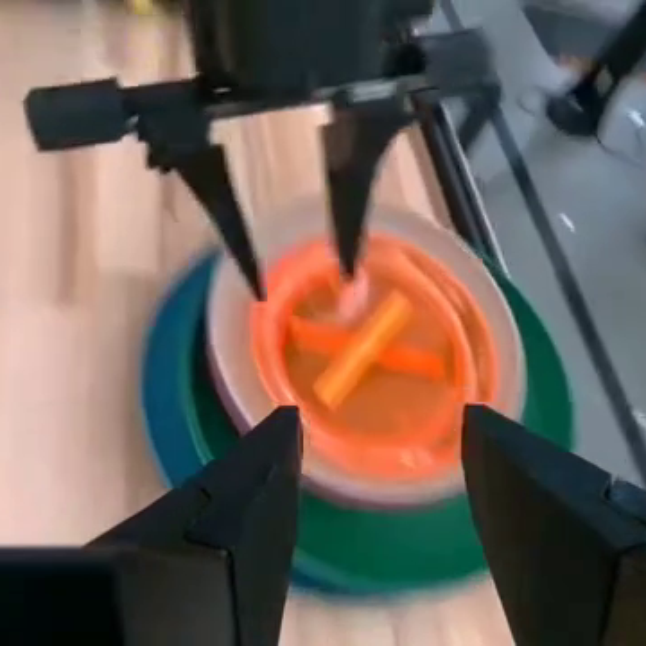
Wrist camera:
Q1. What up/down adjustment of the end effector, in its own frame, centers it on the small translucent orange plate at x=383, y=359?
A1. Move 9.3 cm down.

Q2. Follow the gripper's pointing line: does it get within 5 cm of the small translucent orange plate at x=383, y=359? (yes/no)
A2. no

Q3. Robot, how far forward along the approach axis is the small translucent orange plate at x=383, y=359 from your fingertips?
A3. Looks like 24.0 cm.

